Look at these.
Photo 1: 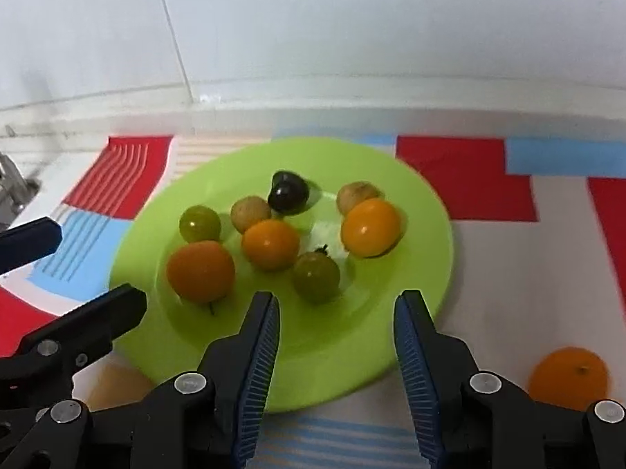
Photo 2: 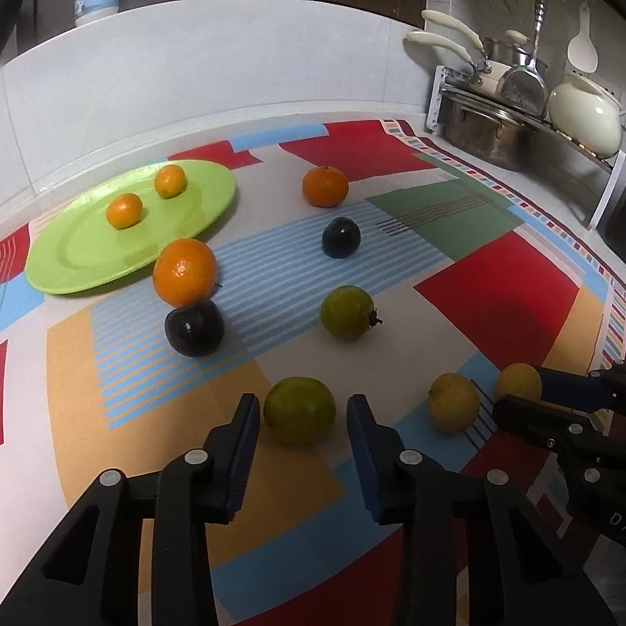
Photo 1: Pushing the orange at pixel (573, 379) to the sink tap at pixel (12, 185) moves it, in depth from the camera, farther
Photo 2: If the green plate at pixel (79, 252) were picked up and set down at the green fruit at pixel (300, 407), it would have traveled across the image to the right.
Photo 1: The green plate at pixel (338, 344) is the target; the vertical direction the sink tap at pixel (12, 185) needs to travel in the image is down.
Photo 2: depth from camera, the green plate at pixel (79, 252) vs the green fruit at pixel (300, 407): farther
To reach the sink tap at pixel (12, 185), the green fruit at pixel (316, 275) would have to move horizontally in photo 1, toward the left.
